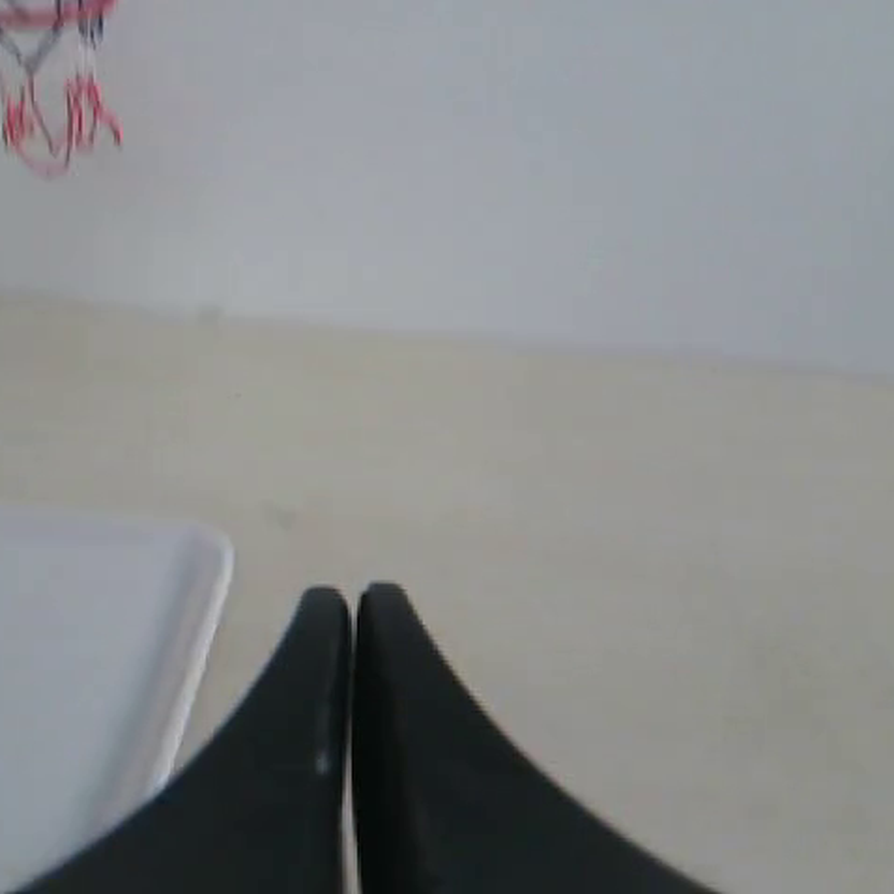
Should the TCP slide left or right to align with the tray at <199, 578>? Left.
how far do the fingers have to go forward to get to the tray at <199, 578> 28.9 cm.
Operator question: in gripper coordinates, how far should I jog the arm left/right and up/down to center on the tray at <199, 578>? Left: 7.4 cm, down: 16.2 cm.
